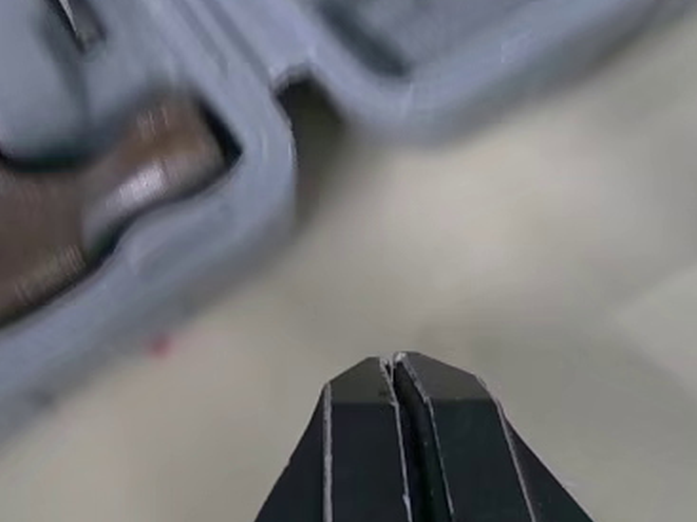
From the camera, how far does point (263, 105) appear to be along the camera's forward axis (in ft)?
0.350

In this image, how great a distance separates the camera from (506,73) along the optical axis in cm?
10.8

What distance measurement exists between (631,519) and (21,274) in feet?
0.293

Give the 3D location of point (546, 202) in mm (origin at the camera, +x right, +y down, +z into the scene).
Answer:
(30, -9, 114)

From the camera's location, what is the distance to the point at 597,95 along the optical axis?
119 mm

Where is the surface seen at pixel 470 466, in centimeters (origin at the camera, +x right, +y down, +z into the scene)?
(1.1, 1.9, 6.7)

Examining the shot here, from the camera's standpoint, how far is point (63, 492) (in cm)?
10.6

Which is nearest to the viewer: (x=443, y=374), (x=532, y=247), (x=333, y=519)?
(x=333, y=519)

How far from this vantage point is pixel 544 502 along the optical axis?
6.5cm

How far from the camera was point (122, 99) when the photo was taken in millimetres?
115

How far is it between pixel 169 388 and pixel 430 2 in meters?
0.071

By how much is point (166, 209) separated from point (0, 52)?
4.3 centimetres

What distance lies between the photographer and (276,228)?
10.8 cm

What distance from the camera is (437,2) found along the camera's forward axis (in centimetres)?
11.7

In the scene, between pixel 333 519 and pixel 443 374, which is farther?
pixel 443 374

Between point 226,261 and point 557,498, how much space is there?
58mm

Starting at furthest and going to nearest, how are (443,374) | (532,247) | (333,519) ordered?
(532,247) → (443,374) → (333,519)

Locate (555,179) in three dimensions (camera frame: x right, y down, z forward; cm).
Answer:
(3.1, -1.2, 11.5)

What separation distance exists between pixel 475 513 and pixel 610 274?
0.058 meters

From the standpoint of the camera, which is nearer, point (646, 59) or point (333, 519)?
point (333, 519)

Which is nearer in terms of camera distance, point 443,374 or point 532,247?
point 443,374

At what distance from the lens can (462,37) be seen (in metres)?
0.116

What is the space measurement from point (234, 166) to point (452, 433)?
0.052 meters
